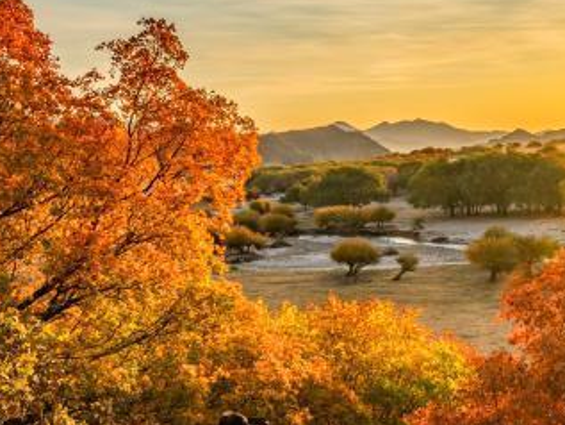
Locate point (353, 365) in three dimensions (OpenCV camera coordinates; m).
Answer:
(1.36, 2.92, 15.60)

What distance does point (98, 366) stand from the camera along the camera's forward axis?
44.6 ft

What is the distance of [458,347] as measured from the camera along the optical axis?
17.8 m

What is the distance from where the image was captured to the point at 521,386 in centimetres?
1126

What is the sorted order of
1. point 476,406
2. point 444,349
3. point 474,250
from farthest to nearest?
point 474,250 > point 444,349 > point 476,406

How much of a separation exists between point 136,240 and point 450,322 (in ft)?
121

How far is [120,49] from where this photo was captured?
52.7ft

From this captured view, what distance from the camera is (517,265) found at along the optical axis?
63.2 meters

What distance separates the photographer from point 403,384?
15.0 m

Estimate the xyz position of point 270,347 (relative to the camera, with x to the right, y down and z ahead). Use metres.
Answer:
(-0.18, 2.42, 14.93)

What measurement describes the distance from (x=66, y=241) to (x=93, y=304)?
1.16 m

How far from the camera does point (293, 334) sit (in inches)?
678

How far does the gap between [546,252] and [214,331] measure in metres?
55.3

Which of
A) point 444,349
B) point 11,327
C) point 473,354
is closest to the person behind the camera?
point 11,327

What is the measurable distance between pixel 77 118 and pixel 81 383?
4.50m

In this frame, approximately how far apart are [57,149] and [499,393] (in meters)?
8.09

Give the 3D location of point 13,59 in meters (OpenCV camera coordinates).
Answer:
(-4.15, -2.39, 15.09)

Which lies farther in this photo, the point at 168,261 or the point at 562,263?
the point at 168,261

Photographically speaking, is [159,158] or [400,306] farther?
[400,306]

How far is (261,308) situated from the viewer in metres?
17.1

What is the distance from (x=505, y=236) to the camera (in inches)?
2717

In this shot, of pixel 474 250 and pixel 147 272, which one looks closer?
pixel 147 272

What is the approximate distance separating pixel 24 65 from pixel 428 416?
8.83m
